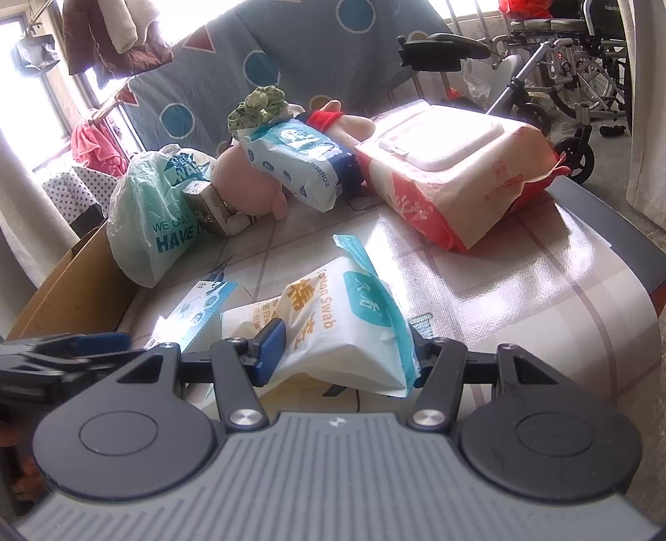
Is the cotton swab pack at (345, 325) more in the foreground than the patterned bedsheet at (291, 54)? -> Yep.
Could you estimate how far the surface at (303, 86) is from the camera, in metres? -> Approximately 1.358 m.
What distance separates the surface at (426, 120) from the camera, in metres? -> Approximately 0.286 m.
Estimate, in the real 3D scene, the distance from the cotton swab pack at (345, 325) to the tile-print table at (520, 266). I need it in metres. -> Approximately 0.123 m.
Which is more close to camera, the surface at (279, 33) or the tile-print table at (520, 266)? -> The tile-print table at (520, 266).
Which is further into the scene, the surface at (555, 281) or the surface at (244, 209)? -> The surface at (244, 209).
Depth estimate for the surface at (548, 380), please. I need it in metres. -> Approximately 0.071 m.
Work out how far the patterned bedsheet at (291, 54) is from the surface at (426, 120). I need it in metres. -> Approximately 1.326 m.
